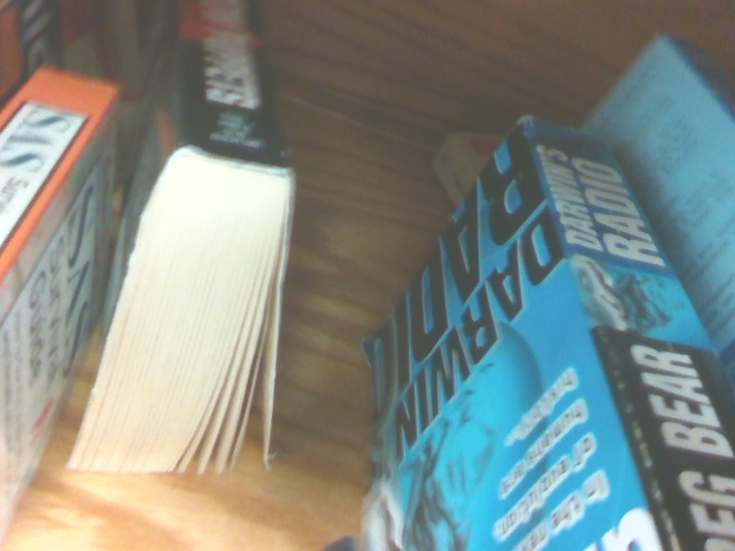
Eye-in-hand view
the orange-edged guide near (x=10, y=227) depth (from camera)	0.154 meters.
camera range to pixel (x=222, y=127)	0.164 meters.
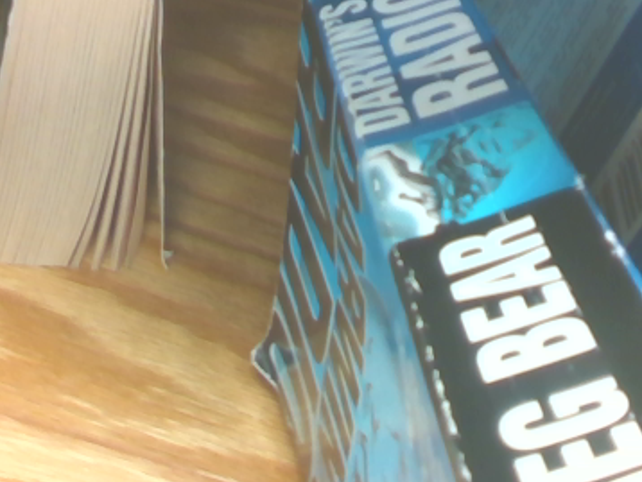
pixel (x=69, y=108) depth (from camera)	0.255 meters.
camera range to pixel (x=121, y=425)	0.254 meters.
